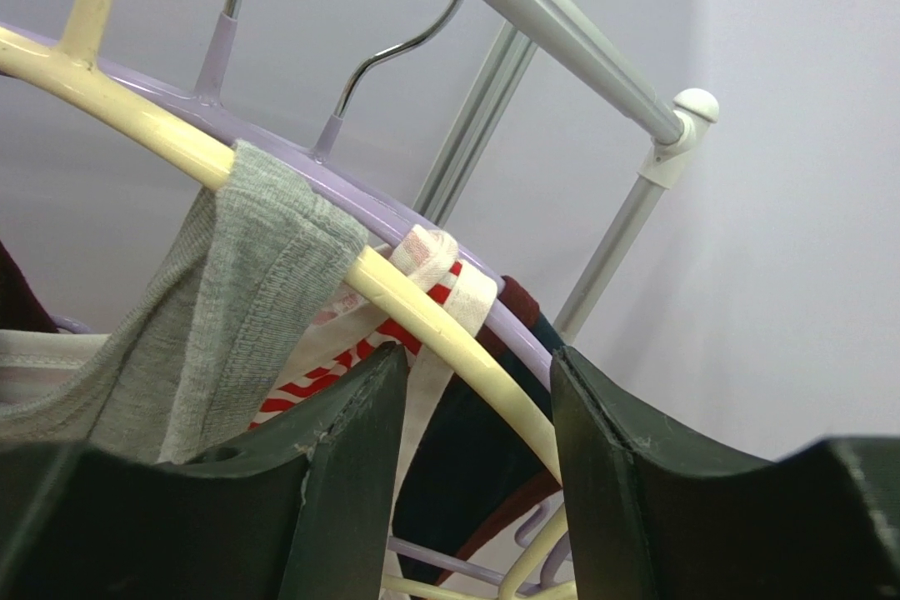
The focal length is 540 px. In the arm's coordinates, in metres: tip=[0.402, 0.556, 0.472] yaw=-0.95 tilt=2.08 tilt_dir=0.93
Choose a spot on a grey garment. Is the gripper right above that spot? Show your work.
Grey garment: pixel (198, 326)
Going straight down, the gripper lands at: (476, 359)
Gap right in the picture ≈ -0.061 m
Gap up in the picture ≈ -0.032 m, after correcting for the viewing angle (in raw pixels, the point is above the landing spot)
Picture right, in the arm's axes = (cos(yaw), sin(yaw)) = (cos(-0.95), sin(-0.95)) = (0.582, -0.813)
Picture up, in the arm's axes = (-sin(yaw), cos(yaw)) = (0.813, 0.582)
Move = gap right × picture right + gap up × picture up = -0.061 × (0.582, -0.813) + (-0.032) × (0.813, 0.582) = (-0.062, 0.031) m
New position = tip + move = (0.402, 0.556) + (-0.062, 0.031) = (0.340, 0.587) m
Length of the move = √((-0.062)² + 0.031²) = 0.069 m
Lined up (within 0.02 m)? 0.069 ≥ 0.02, so no
